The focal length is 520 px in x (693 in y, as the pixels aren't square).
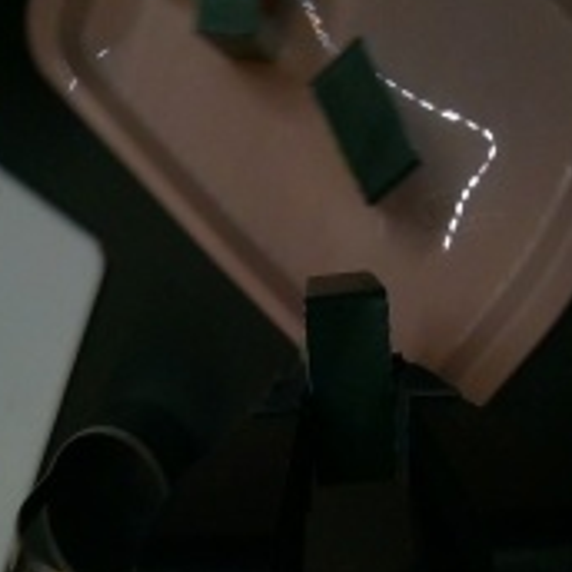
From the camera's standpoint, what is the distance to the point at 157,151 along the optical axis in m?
0.220

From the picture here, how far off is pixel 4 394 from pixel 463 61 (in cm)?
22.5

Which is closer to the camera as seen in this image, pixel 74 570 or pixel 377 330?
pixel 377 330

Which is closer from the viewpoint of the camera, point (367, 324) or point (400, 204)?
point (367, 324)

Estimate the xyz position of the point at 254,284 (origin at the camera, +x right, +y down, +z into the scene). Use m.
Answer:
(-0.012, 0.000, 0.210)

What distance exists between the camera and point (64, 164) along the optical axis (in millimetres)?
229

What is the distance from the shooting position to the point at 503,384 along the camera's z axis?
201 millimetres

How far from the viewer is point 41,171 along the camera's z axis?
23.1cm

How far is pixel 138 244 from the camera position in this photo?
0.226 metres

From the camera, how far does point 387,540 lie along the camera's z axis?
0.719 ft

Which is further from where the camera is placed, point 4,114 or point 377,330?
point 4,114

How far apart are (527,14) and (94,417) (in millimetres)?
217

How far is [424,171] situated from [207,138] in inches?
3.41

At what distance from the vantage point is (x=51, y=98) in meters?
0.227

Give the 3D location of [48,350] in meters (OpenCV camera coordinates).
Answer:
(-0.106, 0.022, 0.239)

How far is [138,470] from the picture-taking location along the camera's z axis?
235 mm

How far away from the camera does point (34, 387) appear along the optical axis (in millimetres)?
242

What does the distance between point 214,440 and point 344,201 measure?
0.314 feet

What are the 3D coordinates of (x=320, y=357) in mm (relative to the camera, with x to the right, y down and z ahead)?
(8, 12, 116)

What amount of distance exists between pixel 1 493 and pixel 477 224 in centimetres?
23.4

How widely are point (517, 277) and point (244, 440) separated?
0.140 metres
